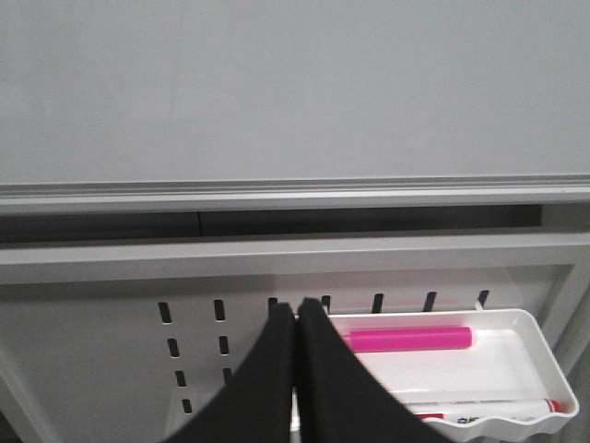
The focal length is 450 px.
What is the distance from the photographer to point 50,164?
254 mm

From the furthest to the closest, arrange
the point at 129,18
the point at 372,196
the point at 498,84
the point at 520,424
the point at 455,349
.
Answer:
the point at 455,349, the point at 520,424, the point at 372,196, the point at 498,84, the point at 129,18

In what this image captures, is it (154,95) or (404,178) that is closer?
(154,95)

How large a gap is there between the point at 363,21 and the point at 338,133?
59 millimetres

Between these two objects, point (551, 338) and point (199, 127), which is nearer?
point (199, 127)

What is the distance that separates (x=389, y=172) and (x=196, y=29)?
133 mm

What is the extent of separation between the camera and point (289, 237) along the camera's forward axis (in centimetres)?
30.2

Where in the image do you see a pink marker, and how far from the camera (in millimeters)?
[410,339], 345 millimeters

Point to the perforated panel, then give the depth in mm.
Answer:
(138, 314), 342 mm

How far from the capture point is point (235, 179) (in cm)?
26.8

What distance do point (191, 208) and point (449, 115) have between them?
0.160 m

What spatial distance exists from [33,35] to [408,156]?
0.667ft

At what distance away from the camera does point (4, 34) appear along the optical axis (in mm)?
212

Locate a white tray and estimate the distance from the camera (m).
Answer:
(544, 370), 0.326 m

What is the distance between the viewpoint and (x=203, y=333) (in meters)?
0.362

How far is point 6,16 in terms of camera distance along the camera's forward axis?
8.17 inches

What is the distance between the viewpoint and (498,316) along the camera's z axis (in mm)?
353

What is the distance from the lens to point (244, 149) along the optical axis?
25.7cm

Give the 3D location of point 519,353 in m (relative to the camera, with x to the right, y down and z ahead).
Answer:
(0.166, 0.107, 0.342)

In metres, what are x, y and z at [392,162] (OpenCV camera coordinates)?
(0.056, -0.029, 0.269)
